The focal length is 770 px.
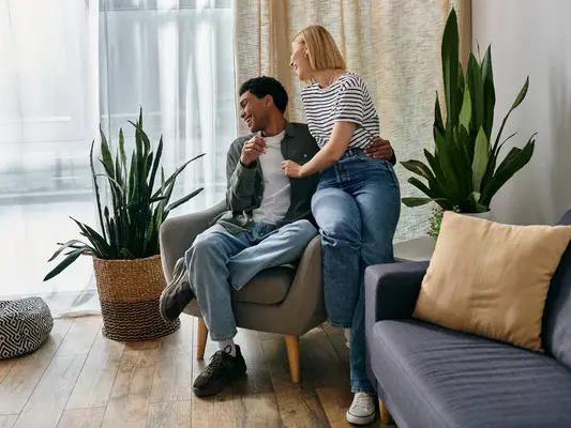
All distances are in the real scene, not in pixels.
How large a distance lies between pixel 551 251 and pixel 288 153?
4.55ft

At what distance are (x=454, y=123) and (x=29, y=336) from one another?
2091mm

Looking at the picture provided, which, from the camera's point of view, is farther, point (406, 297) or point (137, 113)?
point (137, 113)

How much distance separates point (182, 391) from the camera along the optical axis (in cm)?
296

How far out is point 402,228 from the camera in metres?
4.14

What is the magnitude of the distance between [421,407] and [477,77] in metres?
1.67

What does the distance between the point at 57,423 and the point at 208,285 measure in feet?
2.36

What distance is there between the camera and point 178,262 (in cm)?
313

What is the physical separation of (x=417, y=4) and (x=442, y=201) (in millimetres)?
1277

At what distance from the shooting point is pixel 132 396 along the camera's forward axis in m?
2.92

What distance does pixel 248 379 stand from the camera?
10.1ft

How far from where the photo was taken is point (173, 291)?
3.01 meters

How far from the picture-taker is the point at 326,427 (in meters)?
2.61

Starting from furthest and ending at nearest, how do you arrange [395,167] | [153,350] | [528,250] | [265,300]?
1. [395,167]
2. [153,350]
3. [265,300]
4. [528,250]

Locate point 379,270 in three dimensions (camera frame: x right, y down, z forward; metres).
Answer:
(0.31, 0.19, 2.57)

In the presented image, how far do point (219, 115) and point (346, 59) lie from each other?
74 centimetres

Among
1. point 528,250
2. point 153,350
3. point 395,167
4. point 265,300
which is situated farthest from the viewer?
point 395,167

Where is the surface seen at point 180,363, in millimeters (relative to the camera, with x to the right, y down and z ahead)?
(-446, 635, 3268)

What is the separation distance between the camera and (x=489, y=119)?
3.18 meters

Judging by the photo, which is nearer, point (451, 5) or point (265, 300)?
point (265, 300)

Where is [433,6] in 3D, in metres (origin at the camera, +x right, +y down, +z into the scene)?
(0.76, -1.07, 3.98)

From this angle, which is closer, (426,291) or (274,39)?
(426,291)

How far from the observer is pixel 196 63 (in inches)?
159
